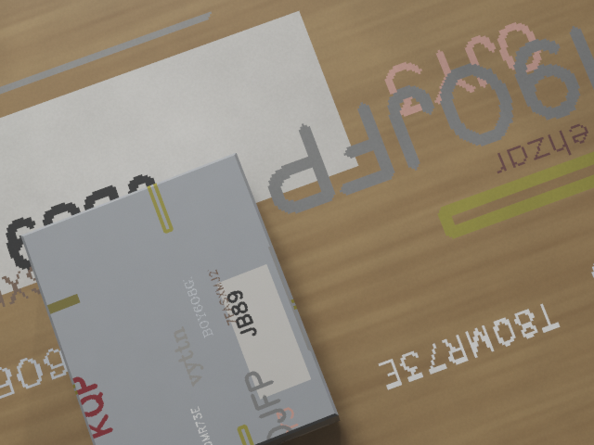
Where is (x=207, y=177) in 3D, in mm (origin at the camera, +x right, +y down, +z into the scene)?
(-26, -13, 391)

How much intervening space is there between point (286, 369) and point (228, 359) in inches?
0.66

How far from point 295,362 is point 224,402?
23mm

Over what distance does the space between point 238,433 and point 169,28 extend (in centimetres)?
13.7

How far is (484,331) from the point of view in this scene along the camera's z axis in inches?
16.02

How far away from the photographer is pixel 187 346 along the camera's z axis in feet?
1.251

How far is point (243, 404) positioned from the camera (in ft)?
1.238

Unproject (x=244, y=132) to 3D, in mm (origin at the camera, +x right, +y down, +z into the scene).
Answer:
(-17, -29, 423)

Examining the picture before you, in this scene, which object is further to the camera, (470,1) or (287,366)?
(470,1)

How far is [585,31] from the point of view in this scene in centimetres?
42.5

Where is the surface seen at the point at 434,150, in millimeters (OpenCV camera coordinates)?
(43, -23, 419)

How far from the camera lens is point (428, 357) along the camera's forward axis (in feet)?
1.332

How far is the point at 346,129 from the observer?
1.384ft

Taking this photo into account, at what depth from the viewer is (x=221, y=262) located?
1.266 feet

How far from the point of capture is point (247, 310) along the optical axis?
38.3 centimetres

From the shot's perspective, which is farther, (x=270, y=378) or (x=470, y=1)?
(x=470, y=1)

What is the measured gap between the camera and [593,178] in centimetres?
41.5

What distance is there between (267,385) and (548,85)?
13.2 cm

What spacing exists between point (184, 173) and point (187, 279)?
32mm
